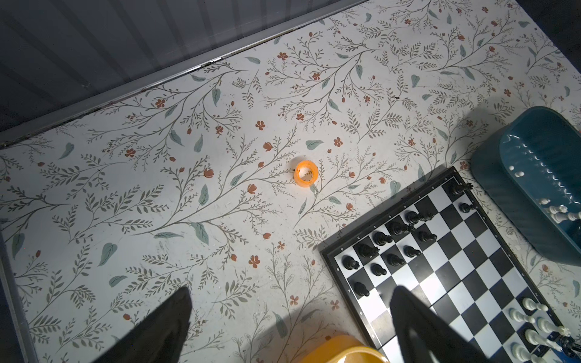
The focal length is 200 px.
**Question:** Suppose two copies of the black-and-silver checked chessboard seen at (467, 276) slid sideways at the same speed in opposite directions. Which way, left or right, is the one that exits the photo first going?
**Answer:** right

**Question:** To drop the white pawn seen at (529, 304) out of the shot soonest, which way should the camera pan, right or left?
**Answer:** left

**Question:** Does the right side of the frame lie nearer to the white pawn seen at (529, 304) than the left side does?
**Answer:** yes

